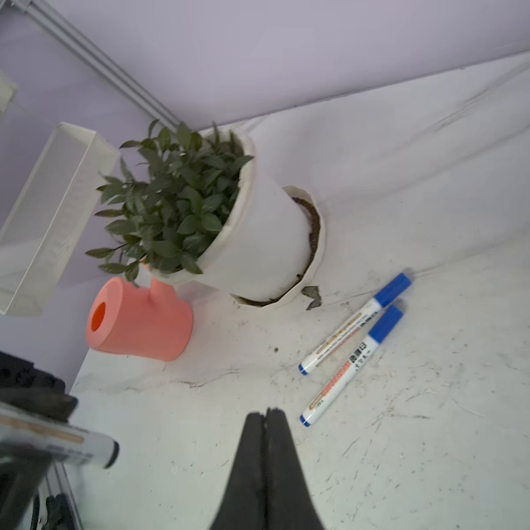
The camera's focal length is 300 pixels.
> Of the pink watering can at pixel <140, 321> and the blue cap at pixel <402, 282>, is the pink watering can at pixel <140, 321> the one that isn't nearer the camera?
Yes
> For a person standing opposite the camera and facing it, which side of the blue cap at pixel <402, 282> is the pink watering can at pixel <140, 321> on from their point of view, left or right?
Right
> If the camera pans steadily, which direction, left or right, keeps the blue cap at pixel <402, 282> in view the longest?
Right
